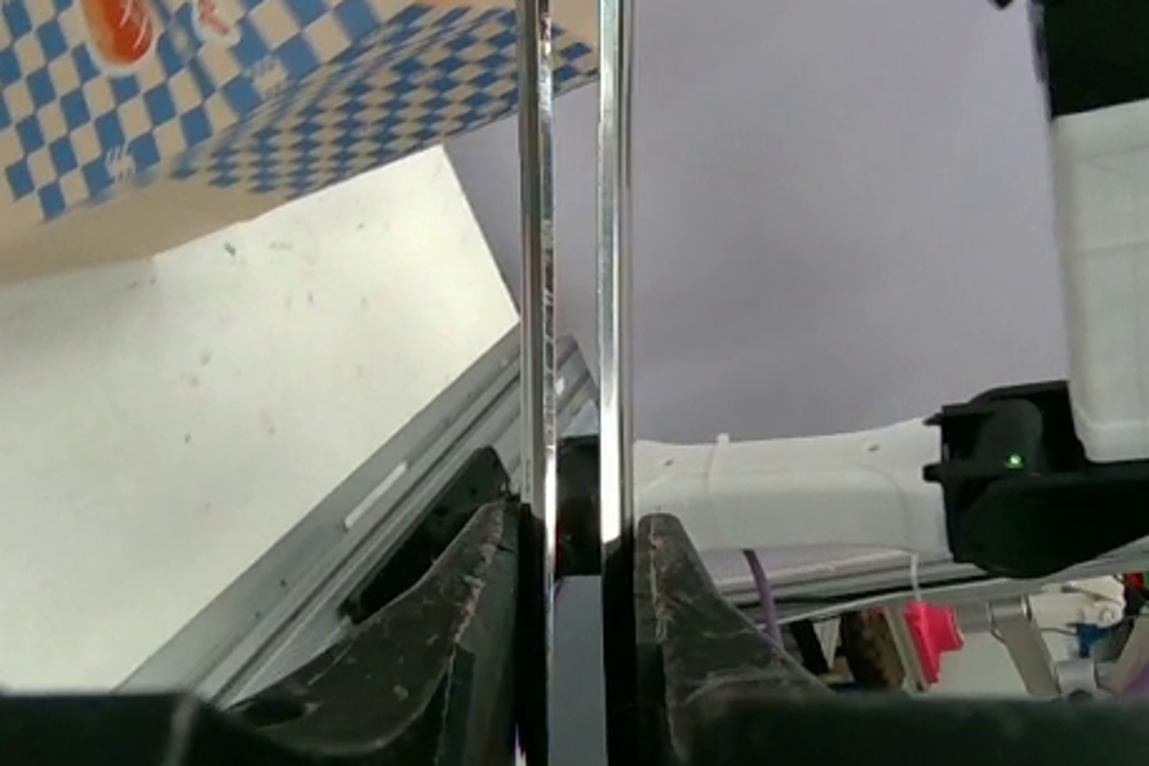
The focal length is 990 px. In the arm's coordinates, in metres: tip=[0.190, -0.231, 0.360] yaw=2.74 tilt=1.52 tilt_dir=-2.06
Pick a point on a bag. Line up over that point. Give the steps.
Bag: pixel (131, 26)
Where the gripper would land: left of the image
Offset right in the image ≈ -0.026 m (measured in the arm's xy plane; from this camera angle, the point appears right of the landing spot)
Offset up in the image ≈ 0.201 m
Image right, in the arm's axes = (cos(yaw), sin(yaw)) = (cos(2.74), sin(2.74)) = (-0.920, 0.391)
Image up, in the arm's axes = (-sin(yaw), cos(yaw)) = (-0.391, -0.920)
Move = offset right × image right + offset up × image up = -0.026 × (-0.920, 0.391) + 0.201 × (-0.391, -0.920) = (-0.055, -0.195) m
New position = tip + move = (0.190, -0.231) + (-0.055, -0.195) = (0.135, -0.426) m
Distance to move = √((-0.055)² + (-0.195)²) = 0.203 m
Lined up before the move (within 0.02 m)? 0.203 ≥ 0.02, so no
